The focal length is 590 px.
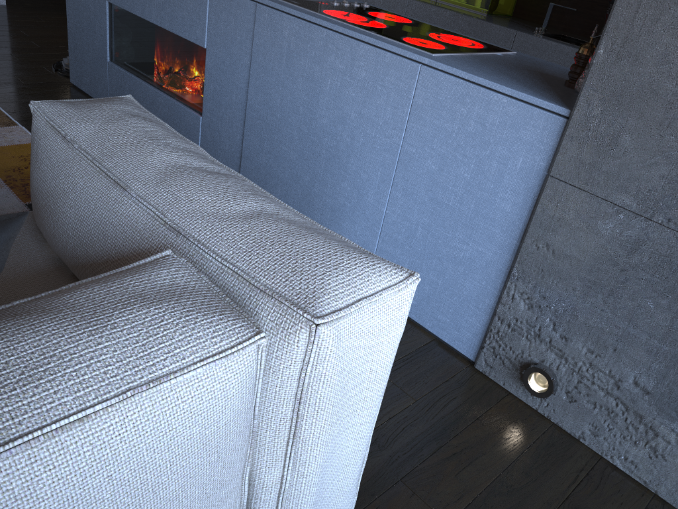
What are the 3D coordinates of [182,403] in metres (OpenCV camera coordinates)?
(-0.20, 0.18, 0.74)

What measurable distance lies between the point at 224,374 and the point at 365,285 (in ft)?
0.92

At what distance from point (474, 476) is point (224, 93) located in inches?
70.1

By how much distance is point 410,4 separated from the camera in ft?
14.4

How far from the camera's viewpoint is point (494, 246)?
172cm

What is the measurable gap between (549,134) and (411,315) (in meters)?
0.78

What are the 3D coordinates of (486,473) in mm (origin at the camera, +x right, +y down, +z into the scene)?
(380, 554, 1513)

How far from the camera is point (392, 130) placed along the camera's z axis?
188 cm

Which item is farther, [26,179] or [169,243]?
[26,179]

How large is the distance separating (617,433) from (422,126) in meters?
1.03

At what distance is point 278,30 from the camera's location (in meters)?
2.13

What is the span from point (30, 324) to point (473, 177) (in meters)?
1.29

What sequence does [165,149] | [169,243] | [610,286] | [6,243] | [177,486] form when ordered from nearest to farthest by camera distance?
1. [177,486]
2. [6,243]
3. [169,243]
4. [165,149]
5. [610,286]

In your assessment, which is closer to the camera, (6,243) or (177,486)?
(177,486)

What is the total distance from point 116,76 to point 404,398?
2.37 metres

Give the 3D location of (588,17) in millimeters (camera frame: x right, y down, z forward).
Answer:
(1783, -1720, 4199)

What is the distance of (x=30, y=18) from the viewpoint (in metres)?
4.68

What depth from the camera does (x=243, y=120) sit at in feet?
7.93

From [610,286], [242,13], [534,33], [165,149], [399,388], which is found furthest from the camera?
[534,33]

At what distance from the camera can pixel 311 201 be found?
7.34 ft

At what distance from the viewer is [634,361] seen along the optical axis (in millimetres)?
1497

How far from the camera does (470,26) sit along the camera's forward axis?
4.09 meters

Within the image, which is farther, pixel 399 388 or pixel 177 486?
pixel 399 388
